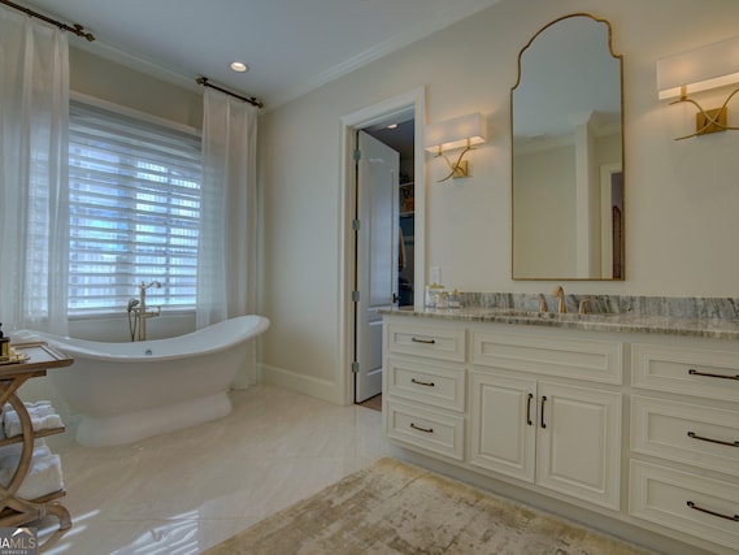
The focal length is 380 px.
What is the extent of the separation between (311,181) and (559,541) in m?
3.10

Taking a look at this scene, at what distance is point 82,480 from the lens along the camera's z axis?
6.60ft

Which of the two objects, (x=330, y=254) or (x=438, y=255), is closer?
(x=438, y=255)

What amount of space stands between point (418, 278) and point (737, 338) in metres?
1.71

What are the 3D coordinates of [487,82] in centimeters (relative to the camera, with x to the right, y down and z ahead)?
(76, -125, 241)

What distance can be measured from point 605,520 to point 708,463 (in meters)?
0.51

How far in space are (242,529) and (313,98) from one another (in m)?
3.36

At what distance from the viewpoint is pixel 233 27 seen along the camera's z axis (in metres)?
2.74

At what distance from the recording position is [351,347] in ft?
10.8

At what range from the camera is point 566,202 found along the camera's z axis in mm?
2154

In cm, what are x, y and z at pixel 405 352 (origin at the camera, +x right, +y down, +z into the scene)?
(21, 44, 218)

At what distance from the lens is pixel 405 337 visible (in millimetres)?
2181

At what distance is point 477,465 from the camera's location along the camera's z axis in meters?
1.89

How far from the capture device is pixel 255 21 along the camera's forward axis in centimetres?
266

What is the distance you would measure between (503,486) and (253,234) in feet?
10.1

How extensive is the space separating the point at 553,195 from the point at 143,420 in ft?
9.93

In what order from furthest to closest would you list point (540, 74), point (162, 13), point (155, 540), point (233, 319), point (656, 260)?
point (233, 319) → point (162, 13) → point (540, 74) → point (656, 260) → point (155, 540)

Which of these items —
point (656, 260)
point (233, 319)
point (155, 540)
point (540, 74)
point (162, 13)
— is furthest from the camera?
point (233, 319)

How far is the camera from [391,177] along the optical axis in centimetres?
379

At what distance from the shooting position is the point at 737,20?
5.49ft

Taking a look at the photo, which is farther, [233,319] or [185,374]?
[233,319]

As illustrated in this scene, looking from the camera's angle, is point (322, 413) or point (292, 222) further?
point (292, 222)

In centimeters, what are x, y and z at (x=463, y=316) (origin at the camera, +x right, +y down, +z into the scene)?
(48, 20, 191)
